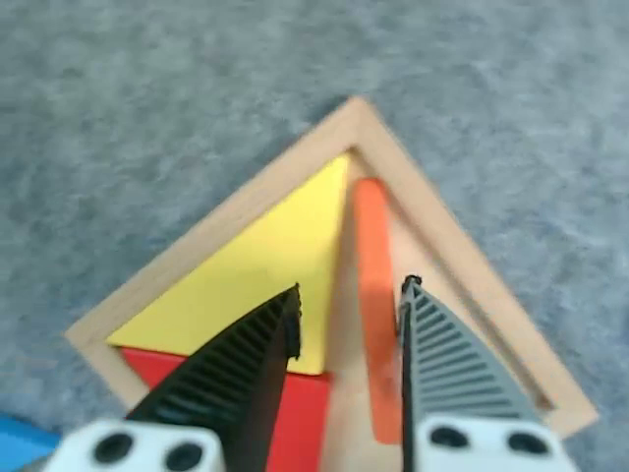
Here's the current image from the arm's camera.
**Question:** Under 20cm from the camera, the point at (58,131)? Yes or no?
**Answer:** Yes

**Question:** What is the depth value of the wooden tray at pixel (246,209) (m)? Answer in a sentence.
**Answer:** The camera is separated from the wooden tray at pixel (246,209) by 0.135m.

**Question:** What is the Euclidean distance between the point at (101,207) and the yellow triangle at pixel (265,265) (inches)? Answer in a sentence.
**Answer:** The real-world distance between the point at (101,207) and the yellow triangle at pixel (265,265) is approximately 2.3in.

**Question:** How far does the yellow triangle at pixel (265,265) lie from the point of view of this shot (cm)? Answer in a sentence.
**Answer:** From where the picture was taken, the yellow triangle at pixel (265,265) is about 13.7cm away.

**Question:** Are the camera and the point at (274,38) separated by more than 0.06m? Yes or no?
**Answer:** Yes

